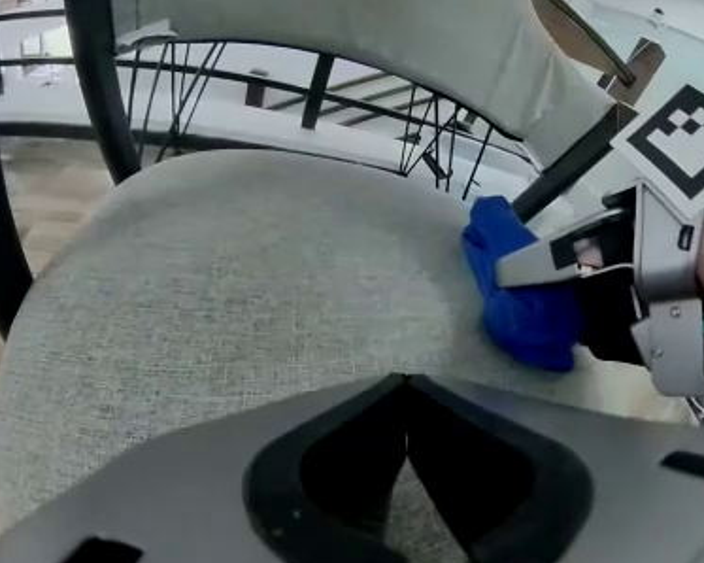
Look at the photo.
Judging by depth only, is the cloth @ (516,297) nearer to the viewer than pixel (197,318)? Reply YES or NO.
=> NO.
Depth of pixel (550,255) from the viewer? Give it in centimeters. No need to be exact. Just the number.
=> 15
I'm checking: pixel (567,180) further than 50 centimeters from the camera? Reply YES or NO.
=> NO.
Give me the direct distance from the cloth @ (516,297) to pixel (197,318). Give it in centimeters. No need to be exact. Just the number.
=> 19
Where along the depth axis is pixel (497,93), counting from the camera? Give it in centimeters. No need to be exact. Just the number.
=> 28
